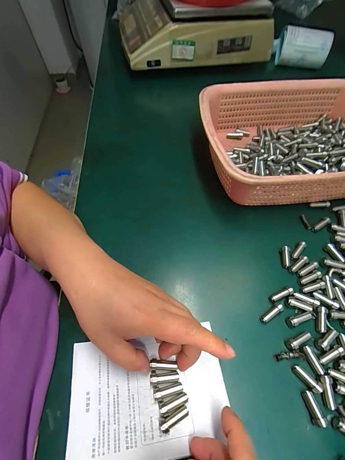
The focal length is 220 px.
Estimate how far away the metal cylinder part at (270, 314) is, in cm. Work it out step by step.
Edge pixels: (260, 321), (282, 304)
True size ~ 3.0 cm
Apparent size = sqrt((282 - 260)**2 + (321 - 304)**2) = 28 px
Depth = focal length * true size / apparent size = 220 * 3.0 / 28 = 23.6 cm
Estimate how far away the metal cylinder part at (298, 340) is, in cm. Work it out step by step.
Edge pixels: (286, 347), (311, 335)
True size ~ 2.8 cm
Apparent size = sqrt((311 - 286)**2 + (347 - 335)**2) = 28 px
Depth = focal length * true size / apparent size = 220 * 2.8 / 28 = 22.0 cm
